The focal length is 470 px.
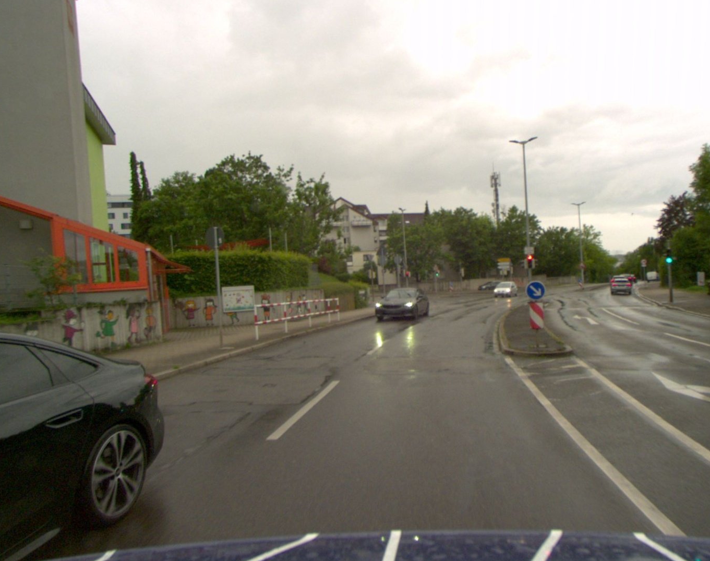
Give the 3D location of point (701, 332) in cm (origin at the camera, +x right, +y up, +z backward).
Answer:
(985, -147, -1258)

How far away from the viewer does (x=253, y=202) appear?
46406 millimetres

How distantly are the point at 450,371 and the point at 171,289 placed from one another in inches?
613

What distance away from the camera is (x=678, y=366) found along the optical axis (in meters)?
8.15

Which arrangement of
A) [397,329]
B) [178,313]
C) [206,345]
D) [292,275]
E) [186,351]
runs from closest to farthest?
[186,351]
[206,345]
[178,313]
[397,329]
[292,275]

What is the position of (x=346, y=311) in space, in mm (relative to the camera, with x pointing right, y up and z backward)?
(-404, -1941, -29277)

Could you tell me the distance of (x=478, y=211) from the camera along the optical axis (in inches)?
2981

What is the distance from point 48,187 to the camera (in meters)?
15.5

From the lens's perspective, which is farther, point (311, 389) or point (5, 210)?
point (5, 210)

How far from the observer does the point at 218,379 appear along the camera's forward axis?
937 centimetres

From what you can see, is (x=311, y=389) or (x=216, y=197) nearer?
(x=311, y=389)

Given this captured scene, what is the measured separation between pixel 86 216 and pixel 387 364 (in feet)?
41.0

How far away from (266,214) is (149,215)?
13669 millimetres

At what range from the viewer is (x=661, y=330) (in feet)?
43.7

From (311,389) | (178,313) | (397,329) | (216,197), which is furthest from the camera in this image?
(216,197)

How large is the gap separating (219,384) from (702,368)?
867 cm

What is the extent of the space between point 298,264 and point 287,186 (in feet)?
79.4

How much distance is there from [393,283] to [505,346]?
6264 cm

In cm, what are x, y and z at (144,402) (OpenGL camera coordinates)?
(-165, -97, -393)

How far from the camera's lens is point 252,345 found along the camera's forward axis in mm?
13483

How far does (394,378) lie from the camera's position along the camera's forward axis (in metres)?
8.40

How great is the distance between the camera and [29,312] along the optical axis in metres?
11.8

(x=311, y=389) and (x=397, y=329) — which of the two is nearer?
(x=311, y=389)
